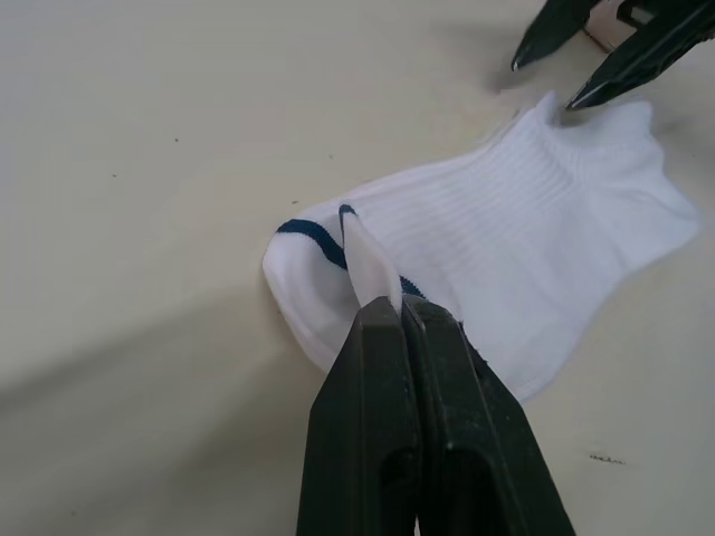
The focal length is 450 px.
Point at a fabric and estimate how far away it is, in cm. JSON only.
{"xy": [515, 233], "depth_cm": 17.6}
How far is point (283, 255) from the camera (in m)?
0.13
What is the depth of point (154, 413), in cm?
10.5
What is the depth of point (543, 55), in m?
0.22
